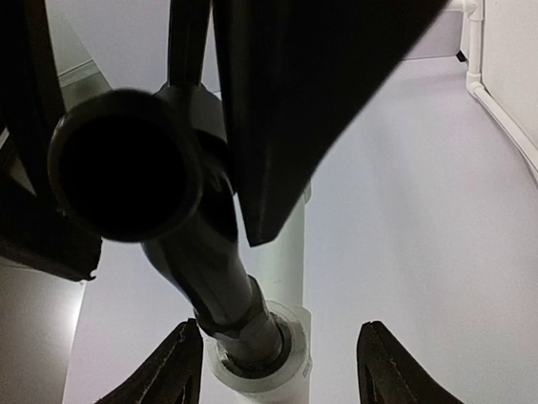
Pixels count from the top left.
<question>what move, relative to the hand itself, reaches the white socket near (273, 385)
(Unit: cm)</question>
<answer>left: 0.3, down: 2.6 and back: 0.4</answer>
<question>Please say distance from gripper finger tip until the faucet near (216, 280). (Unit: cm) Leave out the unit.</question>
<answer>4.4</answer>
